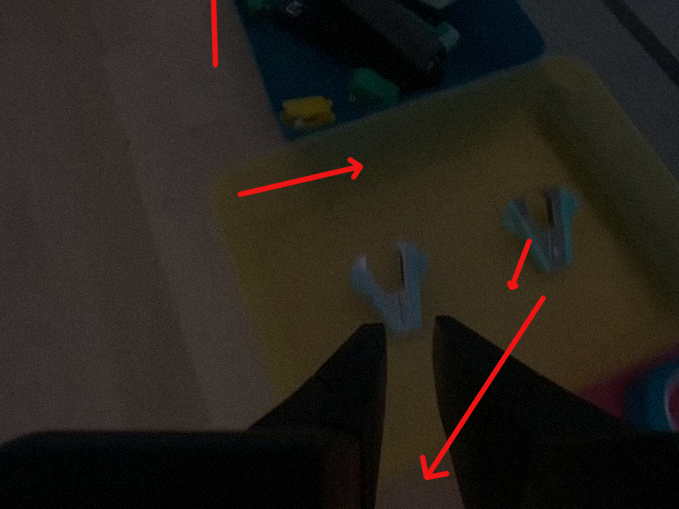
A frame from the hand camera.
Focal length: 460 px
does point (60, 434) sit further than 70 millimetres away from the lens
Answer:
No.
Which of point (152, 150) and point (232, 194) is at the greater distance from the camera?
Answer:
Point (152, 150).
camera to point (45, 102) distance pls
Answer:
~377 millimetres.
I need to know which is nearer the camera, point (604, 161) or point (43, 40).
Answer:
Point (604, 161).
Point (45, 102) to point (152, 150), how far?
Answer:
~105 millimetres.
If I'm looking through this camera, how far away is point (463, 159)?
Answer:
~339 millimetres.
